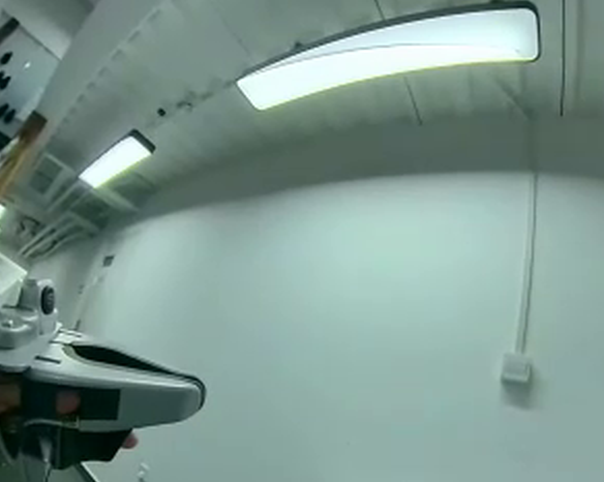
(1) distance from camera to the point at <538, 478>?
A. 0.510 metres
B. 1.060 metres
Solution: A
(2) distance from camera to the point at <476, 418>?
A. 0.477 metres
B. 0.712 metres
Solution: B
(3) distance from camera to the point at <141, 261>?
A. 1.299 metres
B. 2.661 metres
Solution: B
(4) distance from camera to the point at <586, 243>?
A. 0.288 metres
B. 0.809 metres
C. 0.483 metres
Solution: B
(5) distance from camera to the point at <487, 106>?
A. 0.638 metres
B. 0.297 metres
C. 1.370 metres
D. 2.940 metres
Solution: C
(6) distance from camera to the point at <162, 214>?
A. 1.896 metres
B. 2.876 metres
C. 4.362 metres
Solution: B
